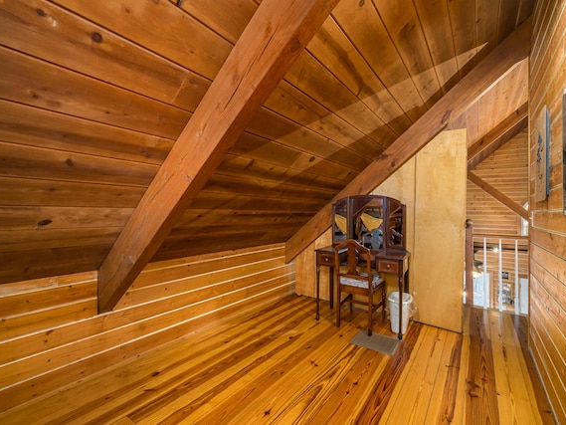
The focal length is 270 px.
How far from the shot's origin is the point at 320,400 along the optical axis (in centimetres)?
166

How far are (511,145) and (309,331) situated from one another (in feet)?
17.5

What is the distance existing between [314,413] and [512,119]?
14.7 feet

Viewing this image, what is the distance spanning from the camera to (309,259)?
11.8 feet

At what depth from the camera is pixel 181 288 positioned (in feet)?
8.01

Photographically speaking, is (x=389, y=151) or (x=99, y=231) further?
(x=389, y=151)

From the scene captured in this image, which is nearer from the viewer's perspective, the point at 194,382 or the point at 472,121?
the point at 194,382

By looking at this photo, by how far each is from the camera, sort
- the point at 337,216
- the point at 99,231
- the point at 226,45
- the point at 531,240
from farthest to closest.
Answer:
the point at 337,216
the point at 531,240
the point at 99,231
the point at 226,45

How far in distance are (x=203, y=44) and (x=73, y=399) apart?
217 cm

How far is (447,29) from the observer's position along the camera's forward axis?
5.04 feet

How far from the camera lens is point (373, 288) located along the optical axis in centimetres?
251

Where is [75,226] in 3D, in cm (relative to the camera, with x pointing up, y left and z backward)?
(-8, 113, -149)

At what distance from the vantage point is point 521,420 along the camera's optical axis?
1.46 metres

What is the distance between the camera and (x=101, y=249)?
1.78 metres

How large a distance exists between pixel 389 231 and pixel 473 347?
47.4 inches

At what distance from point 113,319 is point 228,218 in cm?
112

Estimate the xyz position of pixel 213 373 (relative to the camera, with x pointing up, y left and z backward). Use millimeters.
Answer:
(-1169, 501, -1957)

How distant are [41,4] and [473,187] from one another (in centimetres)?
681

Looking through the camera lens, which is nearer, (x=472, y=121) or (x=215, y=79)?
(x=215, y=79)

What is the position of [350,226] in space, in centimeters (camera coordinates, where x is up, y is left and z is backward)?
(-15, -74, -289)

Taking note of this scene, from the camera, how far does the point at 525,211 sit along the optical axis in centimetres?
472

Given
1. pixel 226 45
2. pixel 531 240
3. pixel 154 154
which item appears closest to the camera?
pixel 226 45

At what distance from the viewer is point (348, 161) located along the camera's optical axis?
8.29ft
